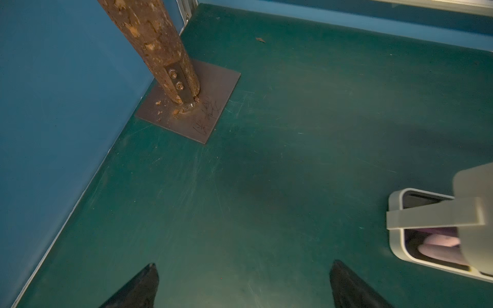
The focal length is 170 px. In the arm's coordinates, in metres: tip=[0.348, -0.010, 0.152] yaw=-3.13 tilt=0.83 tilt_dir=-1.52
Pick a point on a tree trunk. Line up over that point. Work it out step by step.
Tree trunk: pixel (160, 39)
Going straight down, the gripper lands at: (247, 249)
Offset right in the picture ≈ -0.092 m
Offset up in the picture ≈ 0.207 m
Picture right, in the arm's axes = (cos(yaw), sin(yaw)) = (cos(-3.13), sin(-3.13)) = (-1.000, -0.012)
Picture up, in the arm's axes = (-sin(yaw), cos(yaw)) = (0.012, -1.000)
Move = offset right × picture right + offset up × picture up = -0.092 × (-1.000, -0.012) + 0.207 × (0.012, -1.000) = (0.094, -0.206) m
Goal = tip + move = (0.348, -0.010) + (0.094, -0.206) = (0.442, -0.216) m
Length of the move = √(0.094² + (-0.206)²) = 0.226 m
Lined up to begin with (within 0.02 m)? 0.226 ≥ 0.02, so no
